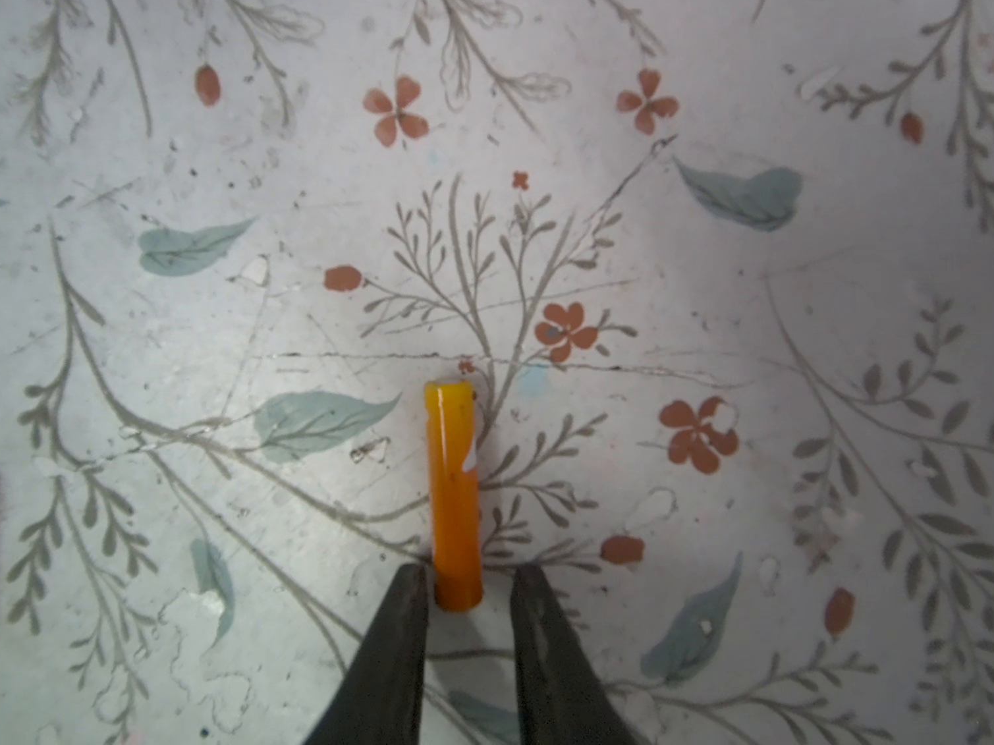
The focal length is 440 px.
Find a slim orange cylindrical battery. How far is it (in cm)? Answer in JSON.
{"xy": [451, 397], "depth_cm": 9.0}
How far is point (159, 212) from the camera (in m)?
0.098
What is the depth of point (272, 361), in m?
0.098
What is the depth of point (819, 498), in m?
0.097
